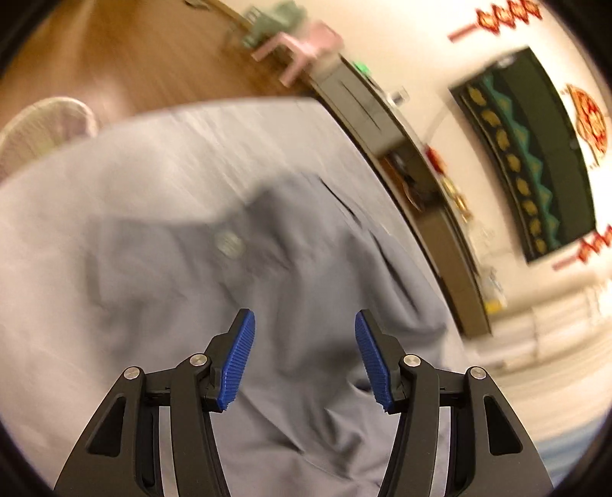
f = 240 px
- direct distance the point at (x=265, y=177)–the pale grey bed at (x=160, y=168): 4.8 inches.
